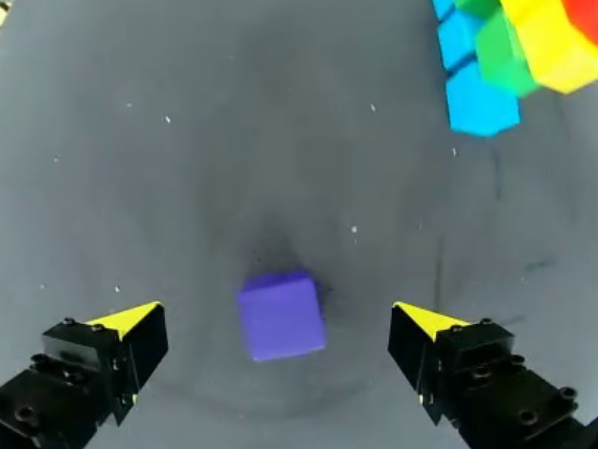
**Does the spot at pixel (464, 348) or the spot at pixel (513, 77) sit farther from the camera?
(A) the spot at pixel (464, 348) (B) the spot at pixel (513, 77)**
B

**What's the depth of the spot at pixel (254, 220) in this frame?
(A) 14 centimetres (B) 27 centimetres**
A

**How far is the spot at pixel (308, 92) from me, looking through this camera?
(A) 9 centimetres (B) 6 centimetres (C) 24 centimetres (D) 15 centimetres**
D

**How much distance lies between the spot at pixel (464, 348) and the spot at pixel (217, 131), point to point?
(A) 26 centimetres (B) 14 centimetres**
B

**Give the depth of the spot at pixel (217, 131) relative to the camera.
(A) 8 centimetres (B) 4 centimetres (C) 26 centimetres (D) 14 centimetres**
D

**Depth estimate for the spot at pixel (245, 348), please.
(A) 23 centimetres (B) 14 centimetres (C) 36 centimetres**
B

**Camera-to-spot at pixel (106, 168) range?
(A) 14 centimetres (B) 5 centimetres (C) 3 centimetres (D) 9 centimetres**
A

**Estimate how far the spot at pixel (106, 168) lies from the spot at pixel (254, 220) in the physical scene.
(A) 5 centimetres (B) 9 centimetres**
B

